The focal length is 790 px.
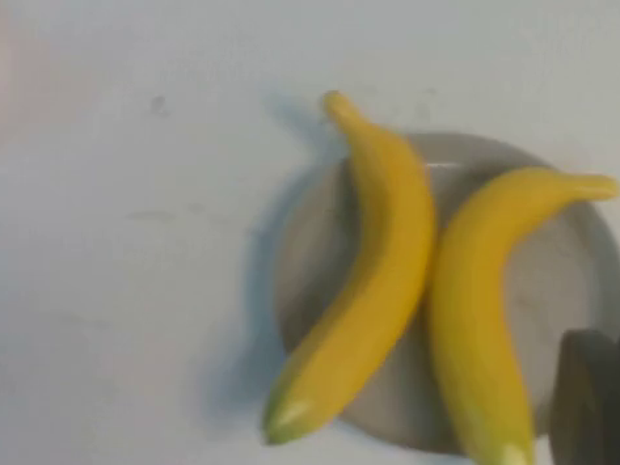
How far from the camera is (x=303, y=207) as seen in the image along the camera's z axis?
0.450 m

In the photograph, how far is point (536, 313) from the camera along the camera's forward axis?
43.5 centimetres

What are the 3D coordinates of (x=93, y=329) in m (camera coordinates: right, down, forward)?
(-0.114, 0.051, 0.420)

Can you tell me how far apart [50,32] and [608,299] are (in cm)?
37.8

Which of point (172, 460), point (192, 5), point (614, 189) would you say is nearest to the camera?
point (172, 460)

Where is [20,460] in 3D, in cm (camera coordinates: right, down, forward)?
(-13.9, 10.9, 38.4)

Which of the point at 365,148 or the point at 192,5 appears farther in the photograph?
the point at 192,5

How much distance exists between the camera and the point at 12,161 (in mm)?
469

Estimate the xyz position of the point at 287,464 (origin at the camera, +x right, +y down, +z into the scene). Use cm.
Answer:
(-1.1, 11.4, 39.0)

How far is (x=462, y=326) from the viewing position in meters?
0.385

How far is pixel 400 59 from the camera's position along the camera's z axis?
1.724 ft

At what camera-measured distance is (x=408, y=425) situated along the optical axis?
0.400 metres

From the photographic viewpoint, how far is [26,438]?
1.279 ft

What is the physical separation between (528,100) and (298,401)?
270 mm

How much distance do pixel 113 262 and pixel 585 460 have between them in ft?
1.256

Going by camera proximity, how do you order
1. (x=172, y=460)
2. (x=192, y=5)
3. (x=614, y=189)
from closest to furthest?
(x=172, y=460) < (x=614, y=189) < (x=192, y=5)

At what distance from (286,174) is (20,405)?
0.637 feet

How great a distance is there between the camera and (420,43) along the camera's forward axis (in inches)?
20.96

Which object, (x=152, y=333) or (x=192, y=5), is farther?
(x=192, y=5)

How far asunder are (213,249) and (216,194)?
3.7 centimetres

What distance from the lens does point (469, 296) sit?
15.55 inches

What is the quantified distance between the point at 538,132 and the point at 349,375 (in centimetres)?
22.4
